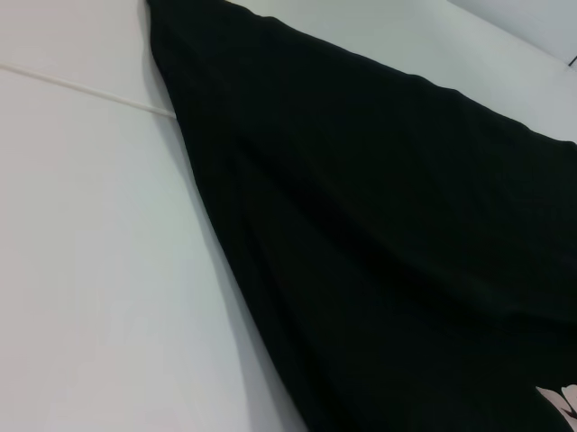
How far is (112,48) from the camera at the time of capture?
0.33 metres

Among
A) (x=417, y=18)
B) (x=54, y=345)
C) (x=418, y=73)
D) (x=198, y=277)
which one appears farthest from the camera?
(x=417, y=18)

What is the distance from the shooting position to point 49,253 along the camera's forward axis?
0.21 metres

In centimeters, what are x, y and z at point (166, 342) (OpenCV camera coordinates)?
(-4.3, 4.6, 20.3)

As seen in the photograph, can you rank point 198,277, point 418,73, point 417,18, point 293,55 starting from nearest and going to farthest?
point 198,277, point 293,55, point 418,73, point 417,18

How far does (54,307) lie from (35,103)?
115 millimetres

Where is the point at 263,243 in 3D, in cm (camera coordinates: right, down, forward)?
(-0.9, 1.1, 25.6)

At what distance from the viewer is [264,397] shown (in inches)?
8.15

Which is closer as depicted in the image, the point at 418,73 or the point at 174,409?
the point at 174,409

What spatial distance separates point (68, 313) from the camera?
0.19 m

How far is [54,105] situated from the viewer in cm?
26.5

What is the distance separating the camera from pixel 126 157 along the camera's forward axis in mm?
264

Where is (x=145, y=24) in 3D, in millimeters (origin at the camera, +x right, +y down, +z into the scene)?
(-90, -128, 365)

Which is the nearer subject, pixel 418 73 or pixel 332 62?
pixel 332 62

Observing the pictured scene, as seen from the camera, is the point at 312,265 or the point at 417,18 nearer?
the point at 312,265

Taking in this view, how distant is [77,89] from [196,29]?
12.9cm

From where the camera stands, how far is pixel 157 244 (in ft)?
0.77

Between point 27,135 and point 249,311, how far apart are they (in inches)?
4.88

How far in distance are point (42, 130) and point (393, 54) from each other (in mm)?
423

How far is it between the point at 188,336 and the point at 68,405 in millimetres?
51

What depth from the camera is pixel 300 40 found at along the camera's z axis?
0.45 metres

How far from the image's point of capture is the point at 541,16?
1003mm

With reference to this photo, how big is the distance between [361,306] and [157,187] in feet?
0.37
